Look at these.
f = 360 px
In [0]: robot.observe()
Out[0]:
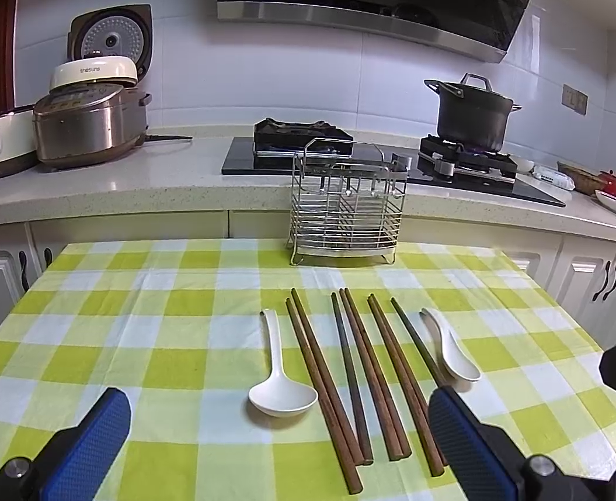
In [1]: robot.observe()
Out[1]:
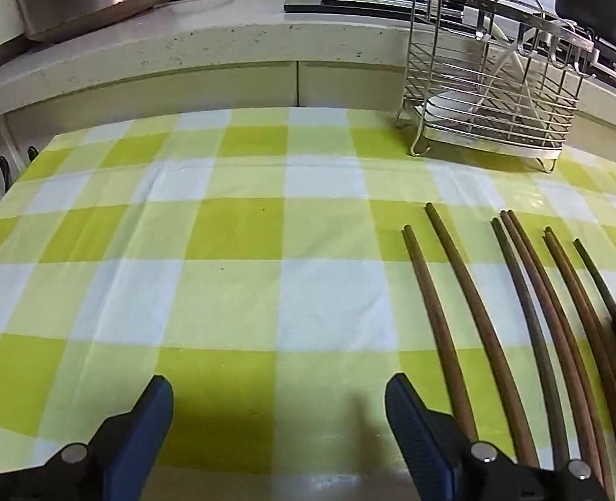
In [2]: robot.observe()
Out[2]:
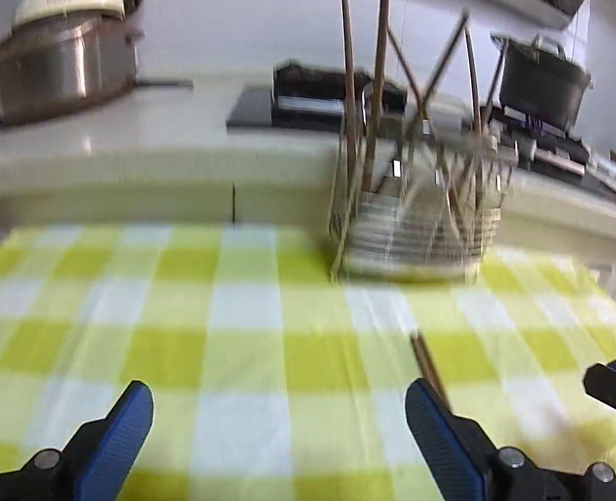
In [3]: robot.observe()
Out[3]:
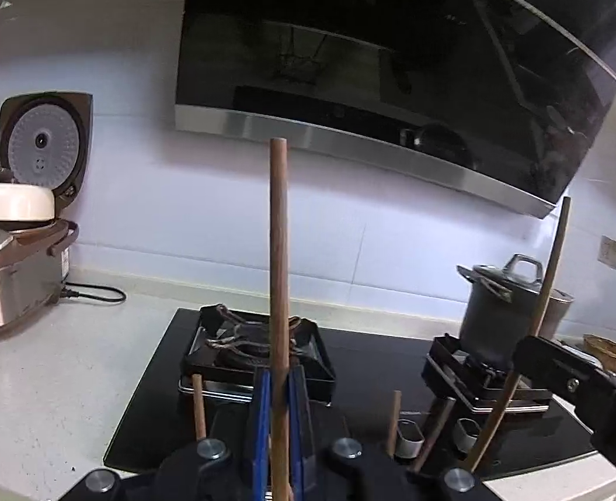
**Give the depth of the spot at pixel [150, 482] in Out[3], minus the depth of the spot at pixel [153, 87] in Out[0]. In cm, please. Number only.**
-89.4

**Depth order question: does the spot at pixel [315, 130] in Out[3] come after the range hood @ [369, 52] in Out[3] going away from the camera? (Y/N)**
Y

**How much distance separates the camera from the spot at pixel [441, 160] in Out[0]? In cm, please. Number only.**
69.1

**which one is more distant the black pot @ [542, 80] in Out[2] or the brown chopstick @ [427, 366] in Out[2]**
black pot

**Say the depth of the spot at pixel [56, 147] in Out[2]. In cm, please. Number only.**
33.6

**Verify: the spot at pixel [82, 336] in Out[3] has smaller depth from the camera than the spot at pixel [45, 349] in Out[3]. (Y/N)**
N

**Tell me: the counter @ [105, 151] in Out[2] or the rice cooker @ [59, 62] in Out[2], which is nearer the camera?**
counter

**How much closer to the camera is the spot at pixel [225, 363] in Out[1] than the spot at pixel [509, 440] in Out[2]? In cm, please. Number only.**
4.3

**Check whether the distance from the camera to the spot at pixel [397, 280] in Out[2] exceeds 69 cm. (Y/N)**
N

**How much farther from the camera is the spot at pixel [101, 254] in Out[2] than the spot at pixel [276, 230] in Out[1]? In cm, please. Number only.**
10.6

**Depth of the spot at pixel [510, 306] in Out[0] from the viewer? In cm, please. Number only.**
46.6

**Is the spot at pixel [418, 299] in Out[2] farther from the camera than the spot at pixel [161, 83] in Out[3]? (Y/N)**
N

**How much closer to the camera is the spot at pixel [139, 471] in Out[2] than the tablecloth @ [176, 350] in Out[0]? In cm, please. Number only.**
17.8

